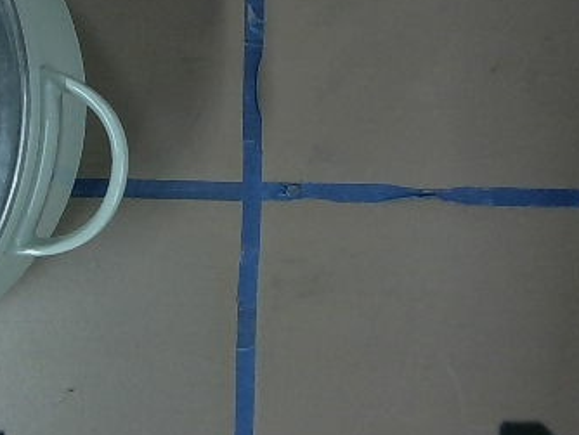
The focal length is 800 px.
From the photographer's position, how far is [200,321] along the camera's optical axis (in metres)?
0.425

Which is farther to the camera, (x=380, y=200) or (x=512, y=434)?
(x=380, y=200)

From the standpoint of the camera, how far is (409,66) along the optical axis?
1.370 ft

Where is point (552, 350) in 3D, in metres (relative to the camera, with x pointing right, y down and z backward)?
(0.135, 0.069, -0.444)

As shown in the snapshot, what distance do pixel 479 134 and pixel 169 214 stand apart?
0.166 m

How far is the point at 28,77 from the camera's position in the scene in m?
0.280

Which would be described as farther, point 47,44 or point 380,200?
point 380,200

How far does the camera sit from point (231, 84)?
16.16 inches

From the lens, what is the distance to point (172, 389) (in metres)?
0.429

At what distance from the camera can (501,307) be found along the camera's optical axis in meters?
0.439

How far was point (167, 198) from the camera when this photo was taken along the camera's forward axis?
41.5 cm

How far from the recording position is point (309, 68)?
0.413 m

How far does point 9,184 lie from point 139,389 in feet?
0.567

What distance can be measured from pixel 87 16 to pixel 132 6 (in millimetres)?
24

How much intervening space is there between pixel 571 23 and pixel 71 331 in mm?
304

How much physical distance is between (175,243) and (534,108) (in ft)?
0.649

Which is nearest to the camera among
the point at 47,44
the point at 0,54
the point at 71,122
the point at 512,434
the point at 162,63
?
the point at 512,434

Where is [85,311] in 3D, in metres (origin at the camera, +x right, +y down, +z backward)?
(-0.107, 0.050, -0.419)

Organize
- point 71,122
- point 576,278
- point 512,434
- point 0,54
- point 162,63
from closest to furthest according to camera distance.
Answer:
point 512,434, point 0,54, point 71,122, point 162,63, point 576,278

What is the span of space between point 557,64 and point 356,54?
10.3 cm

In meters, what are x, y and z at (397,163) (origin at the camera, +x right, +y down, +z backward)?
(0.056, -0.028, -0.424)

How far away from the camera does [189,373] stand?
1.406 ft

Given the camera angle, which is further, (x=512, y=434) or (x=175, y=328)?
(x=175, y=328)
